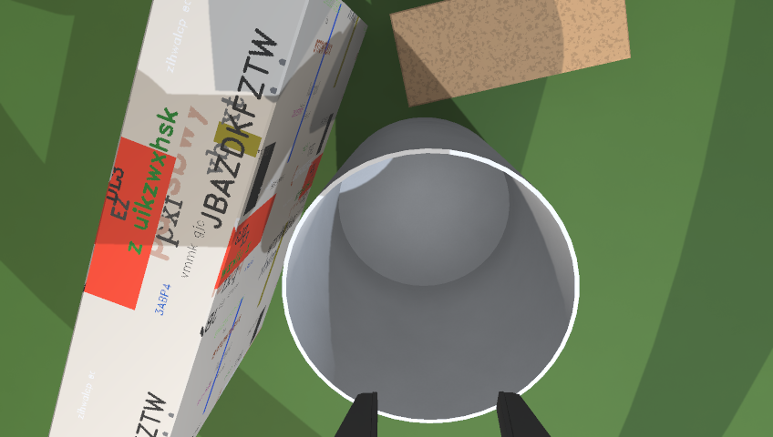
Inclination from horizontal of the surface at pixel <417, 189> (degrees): 0°
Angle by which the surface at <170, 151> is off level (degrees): 0°
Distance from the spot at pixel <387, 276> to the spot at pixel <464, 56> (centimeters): 14.0 centimetres
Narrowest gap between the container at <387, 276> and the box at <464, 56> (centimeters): 0.8 centimetres
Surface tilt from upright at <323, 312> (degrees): 0°
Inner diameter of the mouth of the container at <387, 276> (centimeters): 10.5 centimetres
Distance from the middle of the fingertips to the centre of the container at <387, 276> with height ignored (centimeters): 0.5 centimetres
